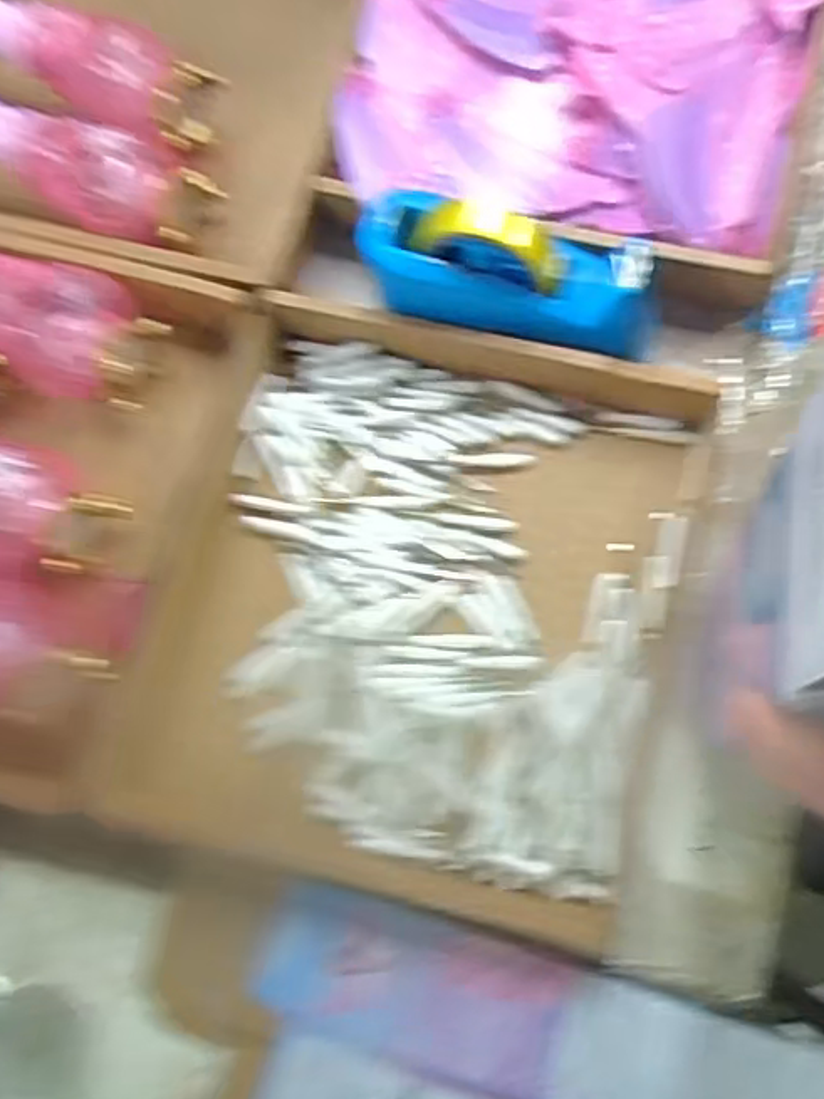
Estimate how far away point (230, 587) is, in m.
0.615
